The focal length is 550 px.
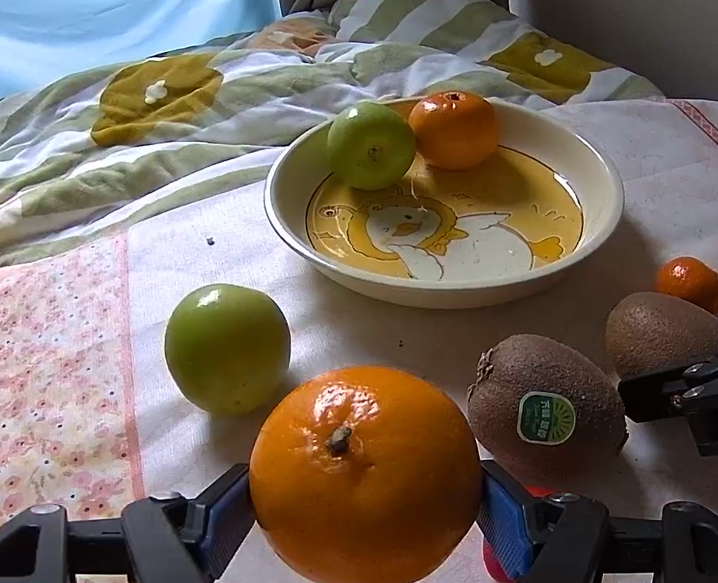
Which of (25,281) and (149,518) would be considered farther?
(25,281)

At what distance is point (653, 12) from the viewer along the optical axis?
0.916 metres

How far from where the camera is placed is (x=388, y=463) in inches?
4.53

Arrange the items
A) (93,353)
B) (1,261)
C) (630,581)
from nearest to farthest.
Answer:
(630,581)
(93,353)
(1,261)

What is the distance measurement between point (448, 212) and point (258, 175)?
1.411 feet

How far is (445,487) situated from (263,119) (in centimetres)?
77.4

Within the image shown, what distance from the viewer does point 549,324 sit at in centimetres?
25.7

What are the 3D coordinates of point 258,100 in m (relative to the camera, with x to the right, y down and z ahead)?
(-0.157, -0.301, 0.824)

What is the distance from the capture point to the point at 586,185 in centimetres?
30.8

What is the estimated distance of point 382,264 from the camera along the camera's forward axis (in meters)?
0.291

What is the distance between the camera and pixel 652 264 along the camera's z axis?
11.05 inches

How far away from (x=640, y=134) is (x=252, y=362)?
0.351 metres

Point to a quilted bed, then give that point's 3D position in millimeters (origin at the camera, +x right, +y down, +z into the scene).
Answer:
(78, 131), at (-511, -305, 896)

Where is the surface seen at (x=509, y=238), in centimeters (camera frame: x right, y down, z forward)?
(8.2, -3.0, 29.7)

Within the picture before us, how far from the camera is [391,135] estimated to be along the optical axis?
1.036 feet

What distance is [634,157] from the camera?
1.192 feet

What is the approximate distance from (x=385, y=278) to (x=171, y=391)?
11.5 cm

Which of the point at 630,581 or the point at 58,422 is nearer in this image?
the point at 630,581
